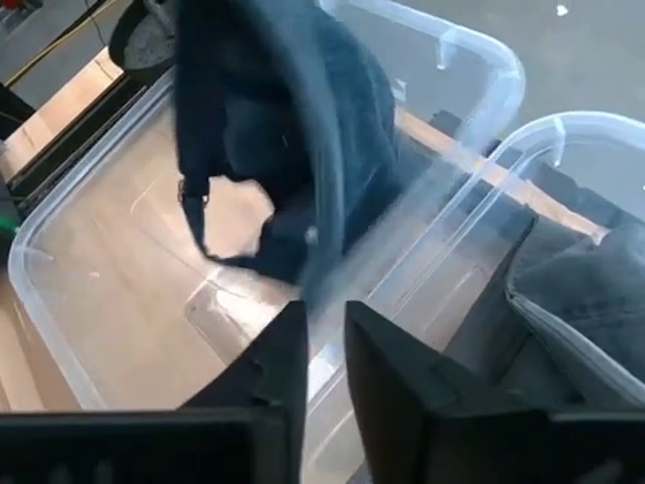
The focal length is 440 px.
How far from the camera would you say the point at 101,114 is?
0.517 m

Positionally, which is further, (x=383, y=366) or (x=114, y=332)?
(x=114, y=332)

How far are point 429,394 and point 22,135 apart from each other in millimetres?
669

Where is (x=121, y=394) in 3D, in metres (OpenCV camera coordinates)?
(-0.171, 0.130, 0.358)

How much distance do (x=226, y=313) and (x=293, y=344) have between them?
0.297 metres

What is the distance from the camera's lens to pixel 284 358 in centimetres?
7.3

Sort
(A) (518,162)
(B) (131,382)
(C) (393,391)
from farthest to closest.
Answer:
1. (B) (131,382)
2. (A) (518,162)
3. (C) (393,391)

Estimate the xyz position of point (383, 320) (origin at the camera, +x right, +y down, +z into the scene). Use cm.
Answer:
(1.3, 1.7, 9.3)

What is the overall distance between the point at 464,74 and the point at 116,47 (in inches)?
13.50

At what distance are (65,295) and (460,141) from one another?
406 mm

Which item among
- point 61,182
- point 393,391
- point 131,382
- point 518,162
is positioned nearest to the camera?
point 393,391

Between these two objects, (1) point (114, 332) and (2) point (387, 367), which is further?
(1) point (114, 332)

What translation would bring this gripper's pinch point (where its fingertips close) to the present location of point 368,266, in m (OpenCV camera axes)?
(0.017, -0.008, 0.088)

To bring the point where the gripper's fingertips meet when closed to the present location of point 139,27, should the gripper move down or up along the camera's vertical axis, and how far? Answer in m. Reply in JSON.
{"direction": "up", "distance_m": 0.232}

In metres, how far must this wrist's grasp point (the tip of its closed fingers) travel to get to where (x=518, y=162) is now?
0.143

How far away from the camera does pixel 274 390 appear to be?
62 millimetres

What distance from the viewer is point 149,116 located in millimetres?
497

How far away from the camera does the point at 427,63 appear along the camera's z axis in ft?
0.806

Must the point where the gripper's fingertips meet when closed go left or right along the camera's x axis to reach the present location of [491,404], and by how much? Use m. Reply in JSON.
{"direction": "right", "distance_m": 0.020}

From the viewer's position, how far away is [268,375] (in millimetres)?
66

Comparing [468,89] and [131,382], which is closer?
[468,89]

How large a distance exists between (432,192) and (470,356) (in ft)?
0.261

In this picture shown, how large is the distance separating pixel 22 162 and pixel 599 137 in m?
0.604

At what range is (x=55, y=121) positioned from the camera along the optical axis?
0.539 meters

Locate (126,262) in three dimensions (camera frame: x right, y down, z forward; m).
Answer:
(-0.194, 0.021, 0.419)

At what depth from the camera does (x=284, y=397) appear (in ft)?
0.200

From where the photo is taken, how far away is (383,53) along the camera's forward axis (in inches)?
10.66
